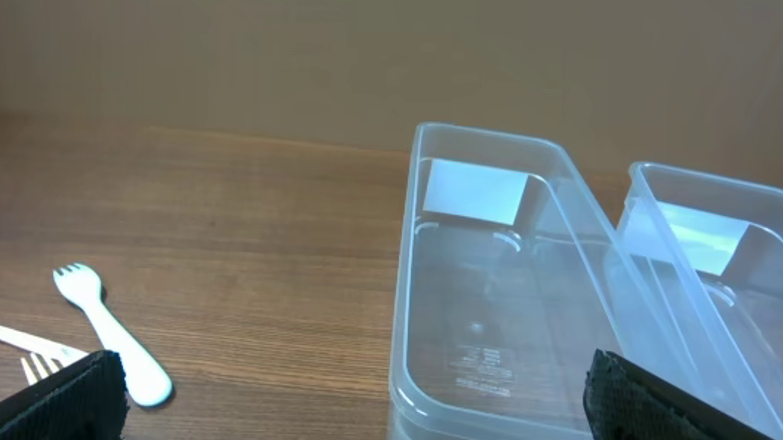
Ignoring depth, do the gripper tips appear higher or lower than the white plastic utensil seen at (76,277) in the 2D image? Lower
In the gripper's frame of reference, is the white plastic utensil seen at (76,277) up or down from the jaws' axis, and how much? Down: 13.1 cm
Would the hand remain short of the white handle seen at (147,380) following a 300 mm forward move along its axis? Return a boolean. False
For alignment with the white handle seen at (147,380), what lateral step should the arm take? Left: 12.4 cm
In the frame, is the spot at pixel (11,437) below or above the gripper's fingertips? Below
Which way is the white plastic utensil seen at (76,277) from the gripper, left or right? Left
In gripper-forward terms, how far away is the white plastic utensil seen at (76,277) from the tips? 22.0 cm
